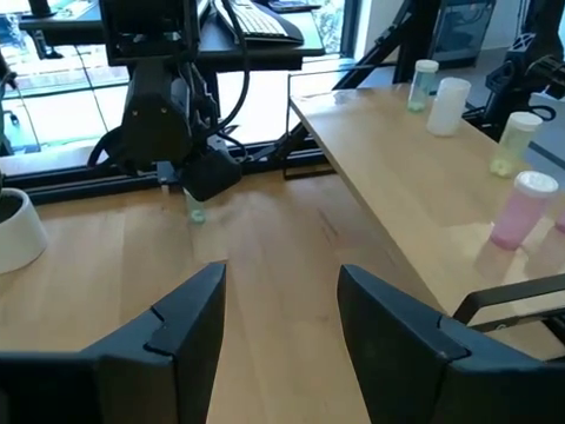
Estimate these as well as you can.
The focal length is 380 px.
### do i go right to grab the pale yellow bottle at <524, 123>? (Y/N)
Y.

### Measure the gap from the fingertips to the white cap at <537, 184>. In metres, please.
0.269 m.

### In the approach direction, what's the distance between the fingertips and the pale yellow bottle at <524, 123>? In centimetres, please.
26.7 cm.

